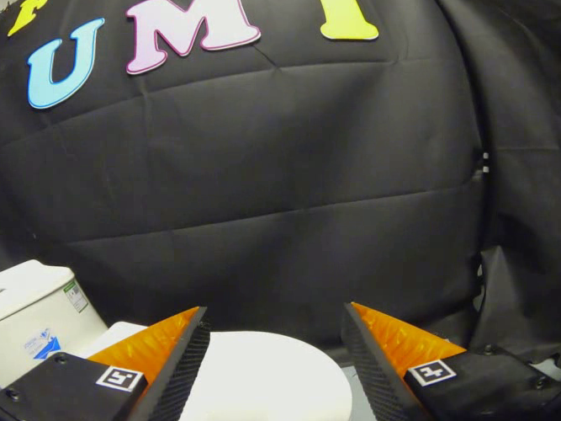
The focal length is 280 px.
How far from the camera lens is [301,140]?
23.38 inches

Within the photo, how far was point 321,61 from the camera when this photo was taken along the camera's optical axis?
0.558m

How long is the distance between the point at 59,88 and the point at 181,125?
45.0 centimetres

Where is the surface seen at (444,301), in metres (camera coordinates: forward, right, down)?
(0.706, 0.509, 0.327)

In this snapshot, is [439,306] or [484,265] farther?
[439,306]

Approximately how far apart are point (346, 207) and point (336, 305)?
296 mm

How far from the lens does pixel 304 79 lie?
56.7 cm

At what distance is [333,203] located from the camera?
2.041ft

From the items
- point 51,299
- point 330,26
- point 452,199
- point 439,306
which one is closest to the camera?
point 51,299

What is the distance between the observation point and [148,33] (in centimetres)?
52.0

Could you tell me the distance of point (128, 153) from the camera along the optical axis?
1.896 feet

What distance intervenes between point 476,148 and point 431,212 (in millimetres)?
253

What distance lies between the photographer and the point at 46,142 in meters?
0.548

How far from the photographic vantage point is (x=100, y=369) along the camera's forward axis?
63 millimetres

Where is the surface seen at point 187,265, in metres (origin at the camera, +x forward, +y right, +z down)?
(0.632, -0.226, 0.155)

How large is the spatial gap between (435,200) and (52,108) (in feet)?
3.604

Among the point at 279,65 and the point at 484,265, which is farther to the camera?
the point at 484,265
